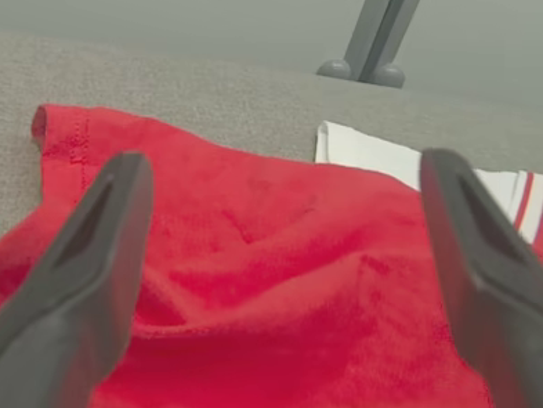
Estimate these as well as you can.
In the real scene, the spot at (169,304) and the spot at (275,217) are separated by 11 centimeters, point to point.
In the depth comparison of the spot at (527,396) and the spot at (404,20), the closer one is the spot at (527,396).
The camera is separated from the spot at (169,304) by 18 centimeters.
Along the camera's viewing axis, the spot at (424,65) is 82 centimeters out.
The scene depth at the spot at (159,32) is 72 centimeters.
